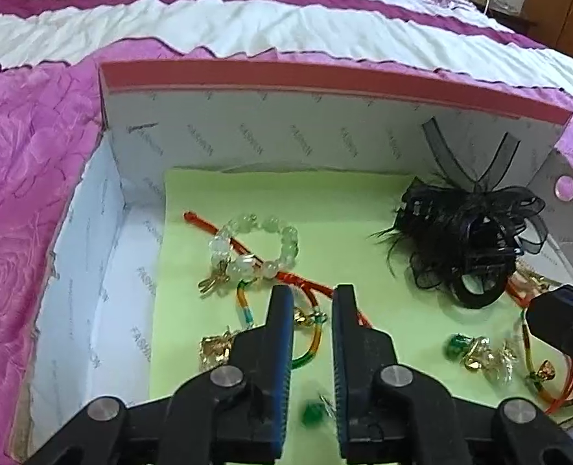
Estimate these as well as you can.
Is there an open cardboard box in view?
yes
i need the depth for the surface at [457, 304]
approx. 184 mm
